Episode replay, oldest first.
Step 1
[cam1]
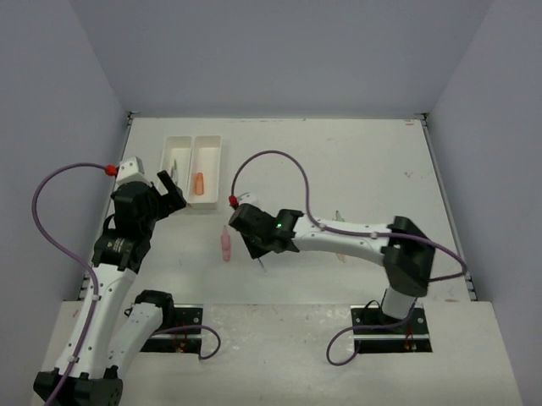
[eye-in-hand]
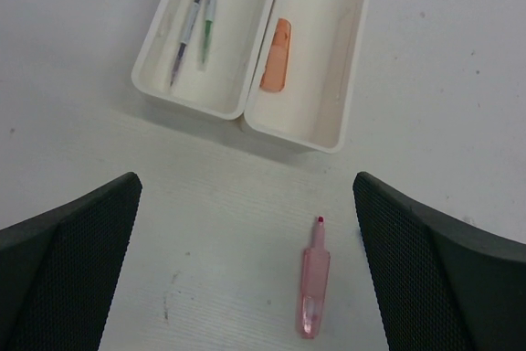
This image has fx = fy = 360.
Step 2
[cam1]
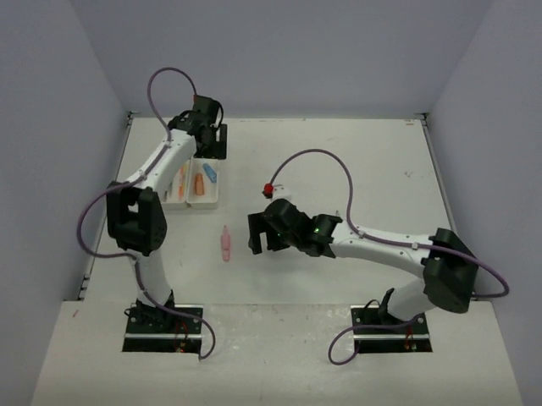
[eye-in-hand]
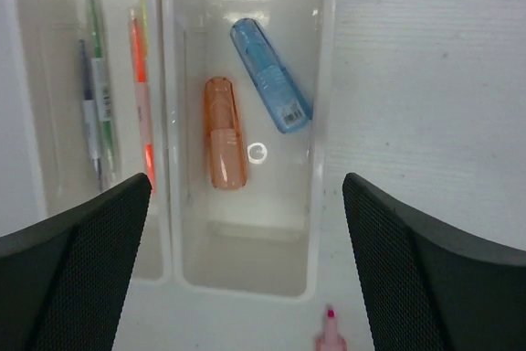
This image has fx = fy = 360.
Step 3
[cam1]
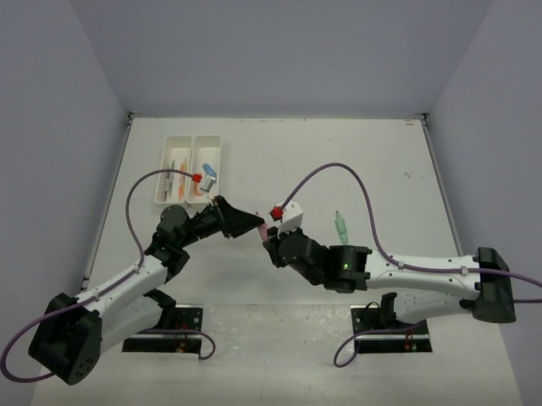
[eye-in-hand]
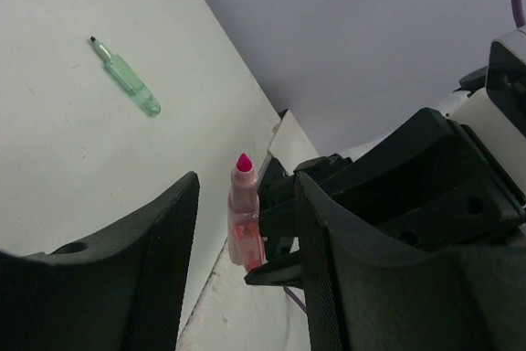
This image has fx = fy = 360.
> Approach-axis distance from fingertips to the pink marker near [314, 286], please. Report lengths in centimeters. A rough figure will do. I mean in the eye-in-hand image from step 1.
4 centimetres
